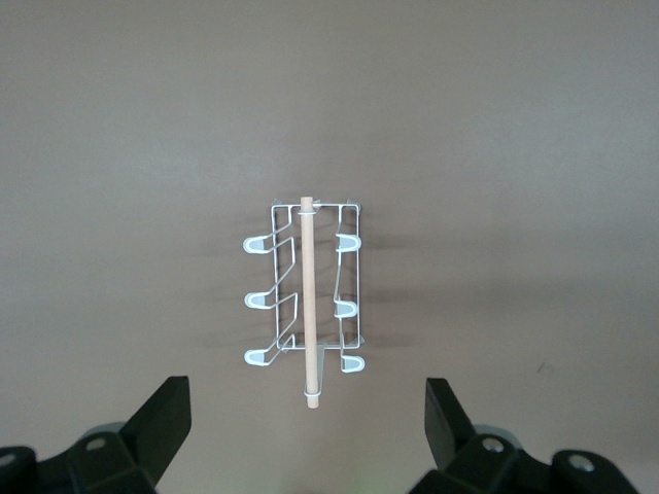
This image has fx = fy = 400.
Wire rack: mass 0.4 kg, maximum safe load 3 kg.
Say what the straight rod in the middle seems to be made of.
Light-coloured wood
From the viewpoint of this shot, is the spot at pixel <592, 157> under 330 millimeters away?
no
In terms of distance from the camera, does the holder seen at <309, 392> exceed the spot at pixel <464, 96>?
no
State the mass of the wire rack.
The wire rack has a mass of 0.4 kg.
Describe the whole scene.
A white wire rack with several looped prongs sits against a plain, greyish surface, with a light-coloured rod running along its middle. Two black gripper fingers reach in from the bottom left and bottom right corners. Nothing else stands out on the surface.
